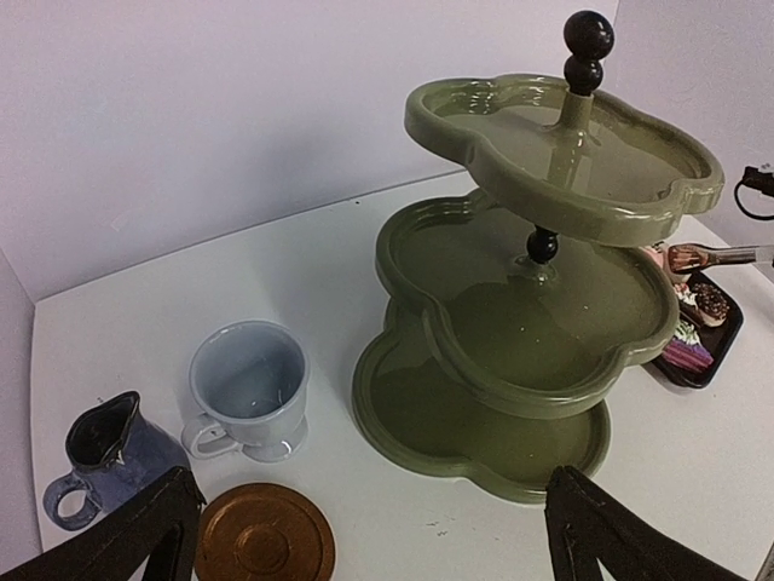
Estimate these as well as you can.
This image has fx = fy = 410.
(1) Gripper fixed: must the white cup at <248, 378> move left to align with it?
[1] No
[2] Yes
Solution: 1
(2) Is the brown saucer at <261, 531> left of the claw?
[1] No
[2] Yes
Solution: 2
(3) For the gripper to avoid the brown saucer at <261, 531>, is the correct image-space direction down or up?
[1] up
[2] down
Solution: 1
